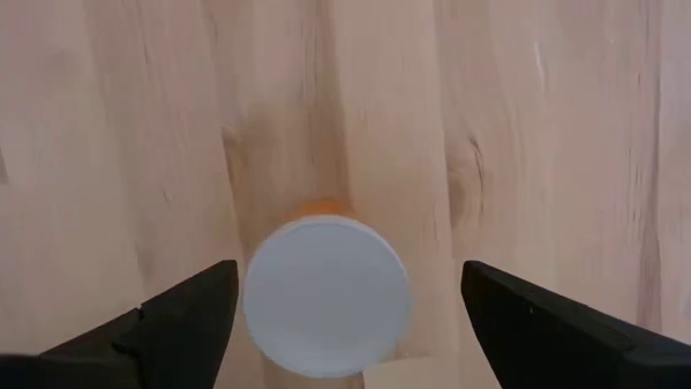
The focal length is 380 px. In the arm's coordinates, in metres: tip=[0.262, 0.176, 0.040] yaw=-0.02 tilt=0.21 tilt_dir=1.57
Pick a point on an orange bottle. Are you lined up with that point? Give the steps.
Orange bottle: at (327, 293)
Where the gripper would land: (355, 272)
Gap right in the picture ≈ -0.008 m
Gap up in the picture ≈ -0.002 m
Picture right, in the arm's axes = (cos(yaw), sin(yaw)) = (cos(-0.02), sin(-0.02)) = (1.000, -0.020)
Picture up, in the arm's axes = (-sin(yaw), cos(yaw)) = (0.020, 1.000)
Move = gap right × picture right + gap up × picture up = -0.008 × (1.000, -0.020) + (-0.002) × (0.020, 1.000) = (-0.008, -0.002) m
Goal = tip + move = (0.262, 0.176) + (-0.008, -0.002) = (0.254, 0.174) m
Distance to move = √((-0.008)² + (-0.002)²) = 0.008 m
Lined up (within 0.02 m)? 0.008 < 0.02, so yes
